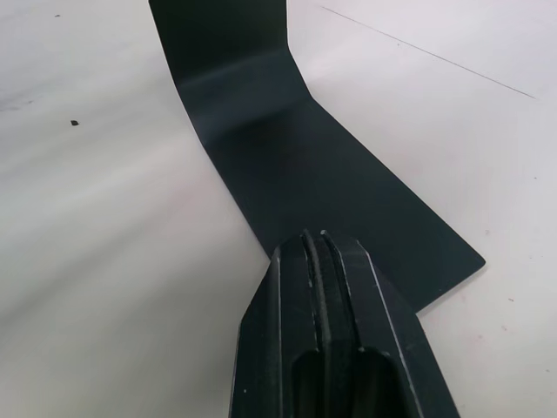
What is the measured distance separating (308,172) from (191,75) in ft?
0.194

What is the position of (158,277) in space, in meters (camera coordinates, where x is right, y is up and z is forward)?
(-0.037, -0.021, 0.104)

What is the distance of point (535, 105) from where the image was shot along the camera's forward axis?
0.473 feet

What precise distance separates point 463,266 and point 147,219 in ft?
0.338

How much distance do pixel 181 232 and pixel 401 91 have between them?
115 mm

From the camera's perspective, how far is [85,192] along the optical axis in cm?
12.6

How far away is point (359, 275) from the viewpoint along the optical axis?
6.9cm

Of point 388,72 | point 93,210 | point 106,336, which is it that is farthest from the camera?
point 388,72

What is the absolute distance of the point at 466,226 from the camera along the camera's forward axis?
0.359ft

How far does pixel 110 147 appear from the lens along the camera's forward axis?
0.458 ft

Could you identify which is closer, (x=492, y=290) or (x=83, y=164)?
(x=492, y=290)

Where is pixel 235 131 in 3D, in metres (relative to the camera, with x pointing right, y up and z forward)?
(-0.018, 0.031, 0.140)

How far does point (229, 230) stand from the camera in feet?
0.371

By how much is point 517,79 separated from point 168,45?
153 mm

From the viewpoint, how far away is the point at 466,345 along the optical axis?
88 millimetres

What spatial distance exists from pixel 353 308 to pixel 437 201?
0.071 m

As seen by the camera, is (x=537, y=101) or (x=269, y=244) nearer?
(x=269, y=244)

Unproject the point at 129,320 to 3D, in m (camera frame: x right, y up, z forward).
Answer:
(-0.042, -0.032, 0.096)

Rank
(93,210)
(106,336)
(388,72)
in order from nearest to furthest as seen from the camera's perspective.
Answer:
(106,336)
(93,210)
(388,72)

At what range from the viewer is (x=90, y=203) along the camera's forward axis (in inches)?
4.82

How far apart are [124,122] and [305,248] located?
0.367ft

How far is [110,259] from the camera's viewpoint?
0.108m
